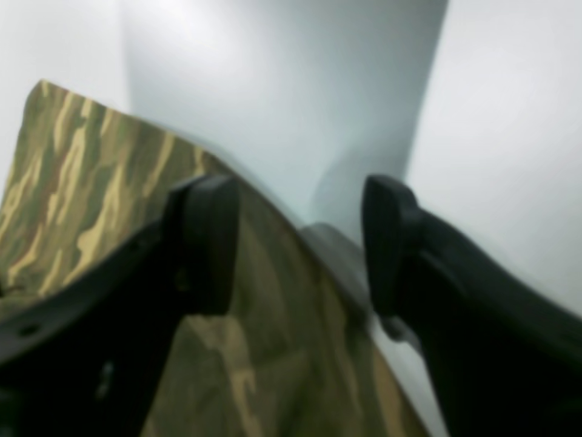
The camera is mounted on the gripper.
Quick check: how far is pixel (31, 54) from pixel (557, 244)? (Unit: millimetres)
About 460 mm.
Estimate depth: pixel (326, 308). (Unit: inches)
4.8 in from the camera.
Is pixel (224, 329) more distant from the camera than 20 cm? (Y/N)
N.
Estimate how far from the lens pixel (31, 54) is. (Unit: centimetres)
It's roughly 34.4 cm from the lens.
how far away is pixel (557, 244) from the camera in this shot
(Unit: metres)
Somewhere near 0.089 m.
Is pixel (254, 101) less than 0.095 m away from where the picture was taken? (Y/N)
N.
